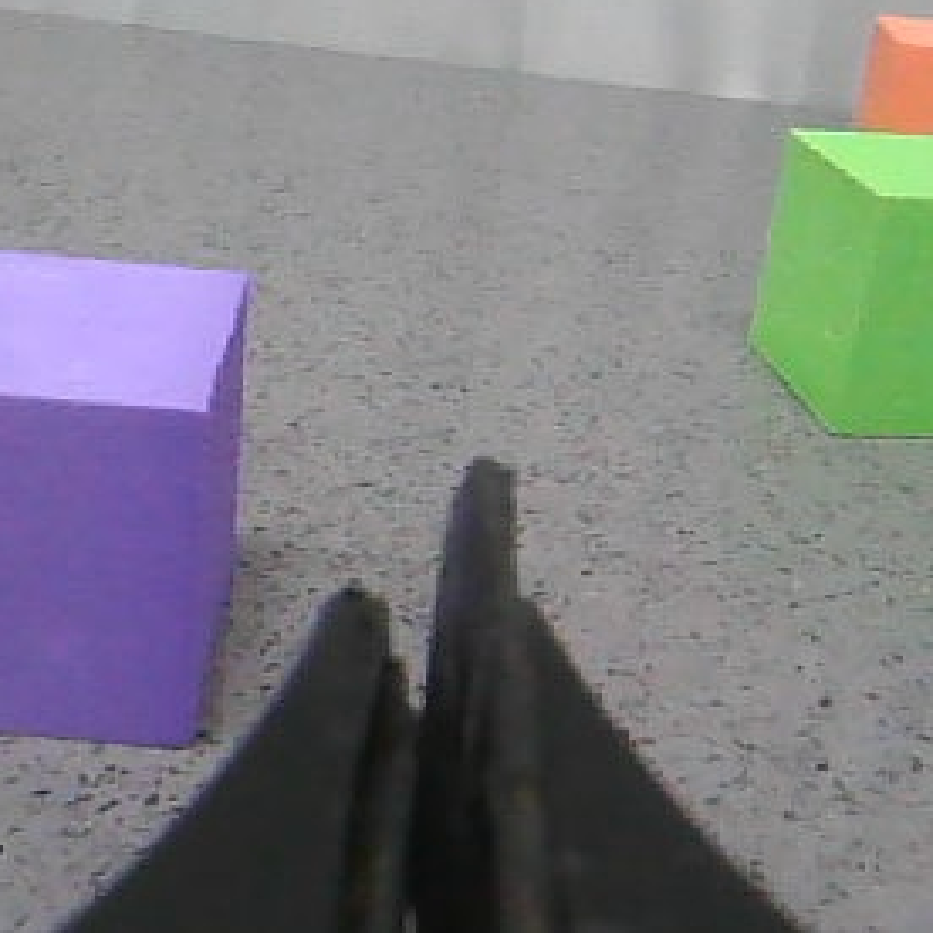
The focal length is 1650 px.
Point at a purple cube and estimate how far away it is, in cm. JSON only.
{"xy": [25, 488], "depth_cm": 24.6}
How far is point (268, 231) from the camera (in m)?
0.508
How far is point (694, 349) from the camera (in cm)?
45.0
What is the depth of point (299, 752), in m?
0.095
